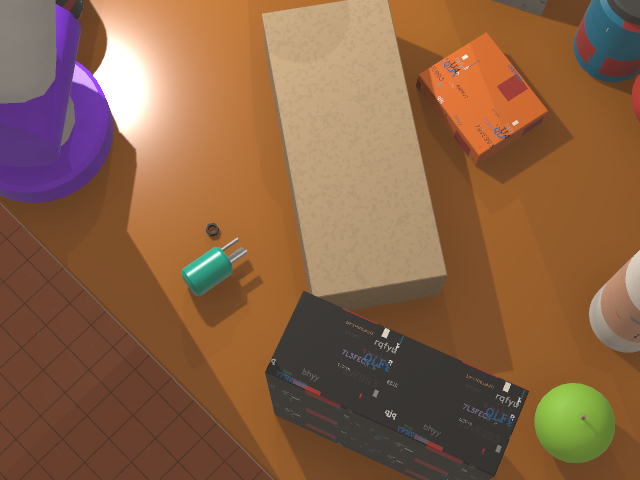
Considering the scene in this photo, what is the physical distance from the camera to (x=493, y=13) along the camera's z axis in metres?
1.026

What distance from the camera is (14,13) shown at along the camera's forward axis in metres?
0.699

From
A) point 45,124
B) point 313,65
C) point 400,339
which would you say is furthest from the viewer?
point 313,65

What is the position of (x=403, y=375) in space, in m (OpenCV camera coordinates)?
(0.053, 0.086, 0.731)

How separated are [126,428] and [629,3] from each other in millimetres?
976

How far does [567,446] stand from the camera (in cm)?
87.3

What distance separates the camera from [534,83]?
39.67 inches

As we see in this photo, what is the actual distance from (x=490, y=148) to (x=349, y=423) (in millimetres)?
297

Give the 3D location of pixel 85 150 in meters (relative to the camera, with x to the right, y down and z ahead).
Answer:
(-0.192, -0.073, 0.950)

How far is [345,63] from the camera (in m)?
0.939

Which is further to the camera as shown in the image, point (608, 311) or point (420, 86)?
point (420, 86)

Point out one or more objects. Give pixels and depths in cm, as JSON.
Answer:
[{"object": "charger", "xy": [211, 268], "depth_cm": 92.5}]

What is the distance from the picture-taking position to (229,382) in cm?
93.3

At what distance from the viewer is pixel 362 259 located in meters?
0.893

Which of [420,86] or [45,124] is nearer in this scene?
[45,124]

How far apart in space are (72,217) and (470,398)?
406mm

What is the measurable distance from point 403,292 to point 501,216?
11.9 cm

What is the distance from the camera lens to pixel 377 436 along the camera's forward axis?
77.8cm
